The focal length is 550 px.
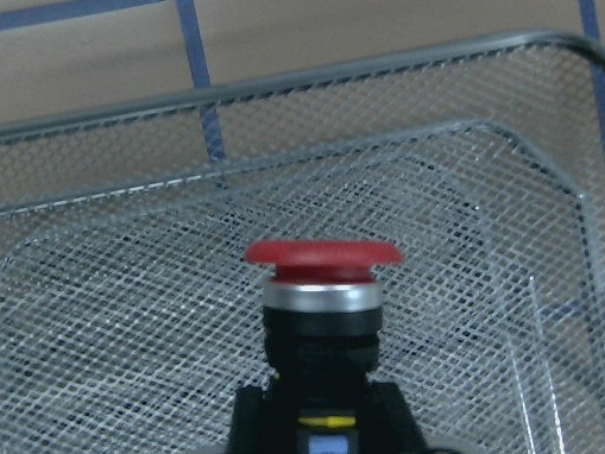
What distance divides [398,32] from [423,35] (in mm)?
15

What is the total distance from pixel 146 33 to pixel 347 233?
0.159 m

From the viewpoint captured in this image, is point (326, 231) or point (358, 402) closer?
point (358, 402)

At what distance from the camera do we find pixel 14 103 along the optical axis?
0.994ft

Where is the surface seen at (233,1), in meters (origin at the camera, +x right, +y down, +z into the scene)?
(-0.039, -0.128, 0.310)

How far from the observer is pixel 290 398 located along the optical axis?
0.452 feet

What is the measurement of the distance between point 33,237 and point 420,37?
9.63 inches

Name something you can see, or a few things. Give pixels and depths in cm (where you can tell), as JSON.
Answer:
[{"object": "button", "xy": [323, 292], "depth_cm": 13.7}, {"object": "silver wire-mesh shelf", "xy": [107, 328]}]

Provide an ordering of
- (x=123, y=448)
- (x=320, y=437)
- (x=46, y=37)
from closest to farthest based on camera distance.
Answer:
(x=320, y=437) → (x=123, y=448) → (x=46, y=37)

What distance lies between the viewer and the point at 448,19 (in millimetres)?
321

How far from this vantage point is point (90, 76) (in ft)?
1.003

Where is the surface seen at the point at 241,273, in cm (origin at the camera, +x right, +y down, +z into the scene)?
(-3.3, 2.5, 29.7)

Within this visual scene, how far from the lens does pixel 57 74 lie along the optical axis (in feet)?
0.998

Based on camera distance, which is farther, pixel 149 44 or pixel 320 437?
pixel 149 44

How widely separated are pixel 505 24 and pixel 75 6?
0.246 metres

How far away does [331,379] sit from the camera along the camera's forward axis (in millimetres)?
136

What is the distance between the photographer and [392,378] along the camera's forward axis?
0.293 m

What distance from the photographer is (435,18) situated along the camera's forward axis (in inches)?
12.62
